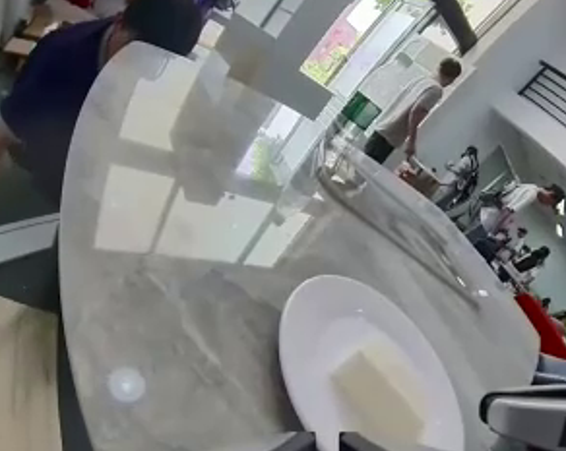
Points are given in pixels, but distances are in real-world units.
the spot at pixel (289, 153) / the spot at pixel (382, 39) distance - 171.3 inches.
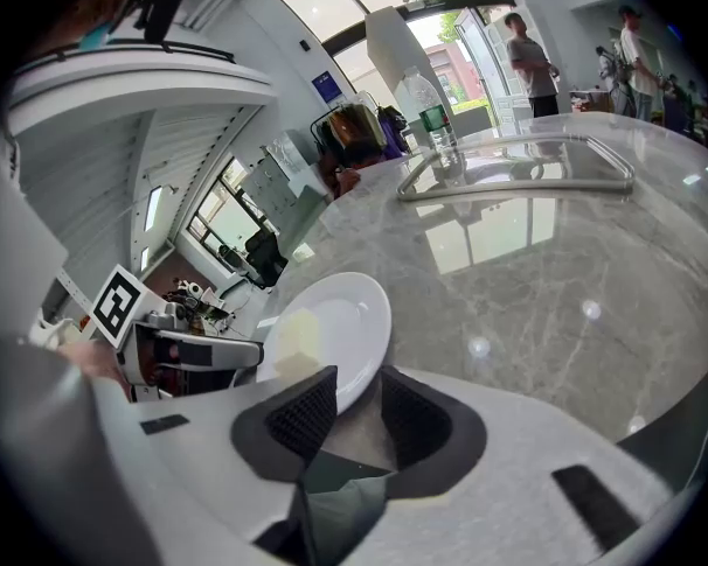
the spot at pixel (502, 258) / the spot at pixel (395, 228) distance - 5.7 inches.
